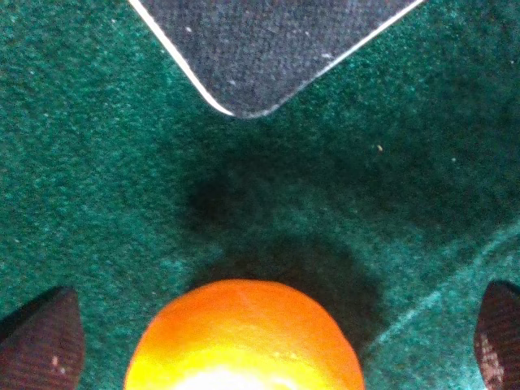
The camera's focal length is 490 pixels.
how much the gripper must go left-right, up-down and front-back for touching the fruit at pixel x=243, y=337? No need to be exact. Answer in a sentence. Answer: To land the fingertips on the fruit at pixel x=243, y=337, translate the gripper 1 cm left, 1 cm down and 1 cm forward.
